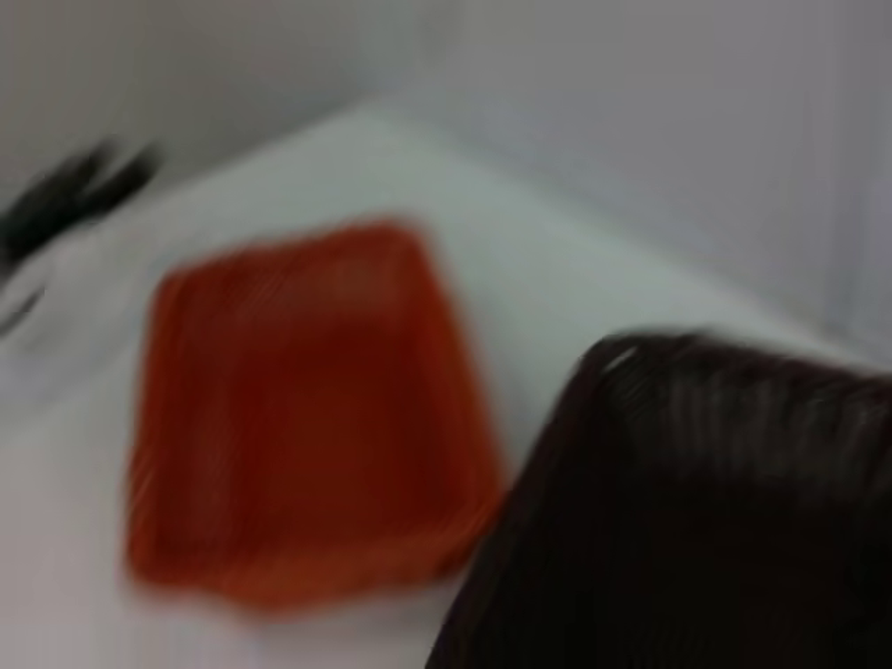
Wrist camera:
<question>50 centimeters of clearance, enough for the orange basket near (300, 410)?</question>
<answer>Yes.</answer>
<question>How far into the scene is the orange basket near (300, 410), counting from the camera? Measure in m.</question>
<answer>0.619 meters.</answer>
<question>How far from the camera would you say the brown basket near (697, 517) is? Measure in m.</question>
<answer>0.499 meters.</answer>
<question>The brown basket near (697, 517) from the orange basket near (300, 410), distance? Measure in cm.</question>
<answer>28.8 centimeters.</answer>
